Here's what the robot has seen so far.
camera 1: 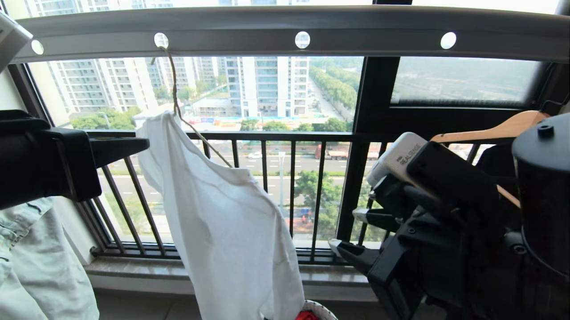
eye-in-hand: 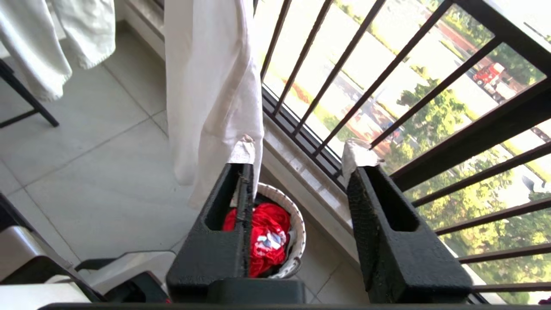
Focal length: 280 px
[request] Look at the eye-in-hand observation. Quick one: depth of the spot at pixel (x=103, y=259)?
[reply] roughly 95.5 centimetres
